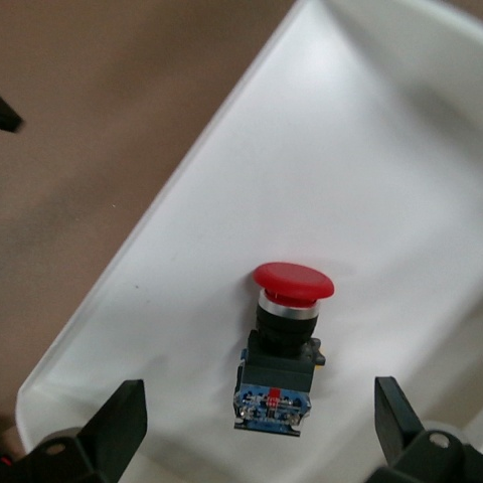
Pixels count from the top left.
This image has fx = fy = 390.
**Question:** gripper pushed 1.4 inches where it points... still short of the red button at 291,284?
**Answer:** No.

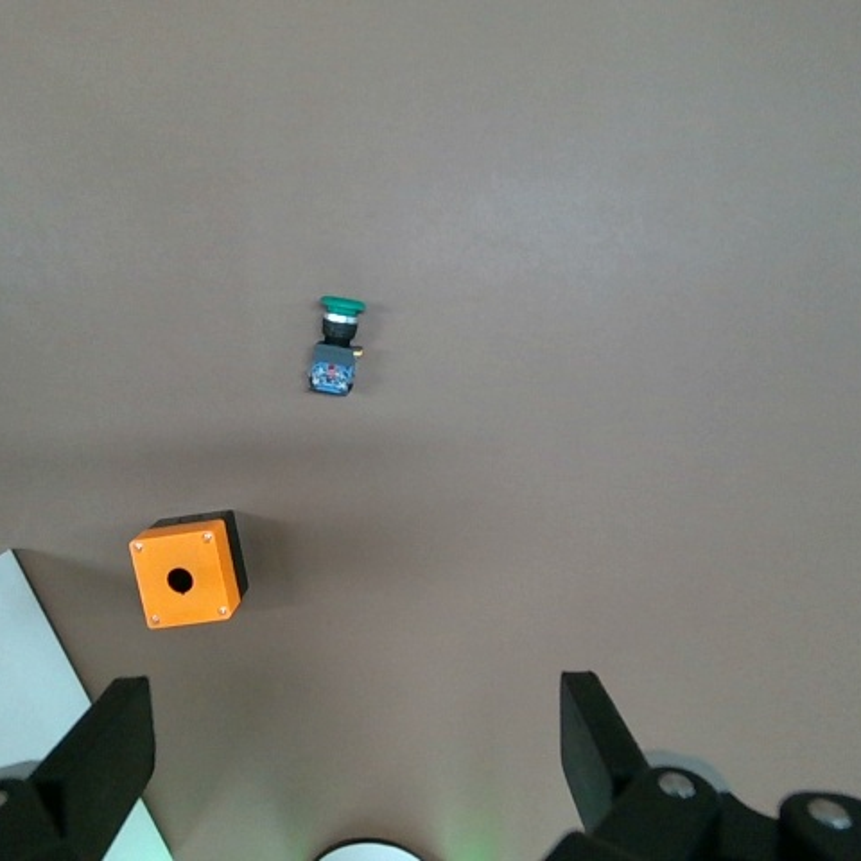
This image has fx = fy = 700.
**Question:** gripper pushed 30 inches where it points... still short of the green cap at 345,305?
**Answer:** No.

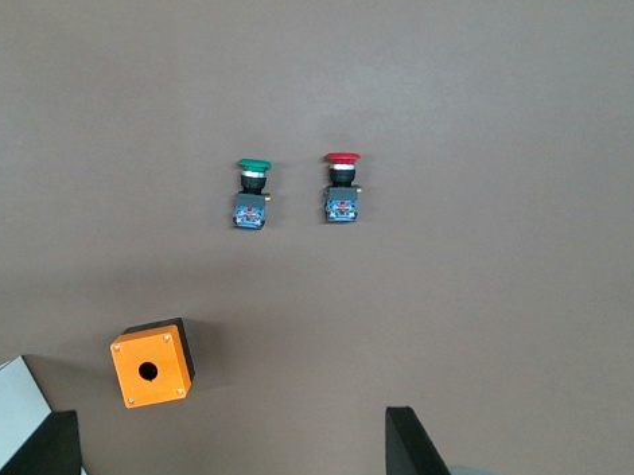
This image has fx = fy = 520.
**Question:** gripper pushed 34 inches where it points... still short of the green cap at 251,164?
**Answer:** No.

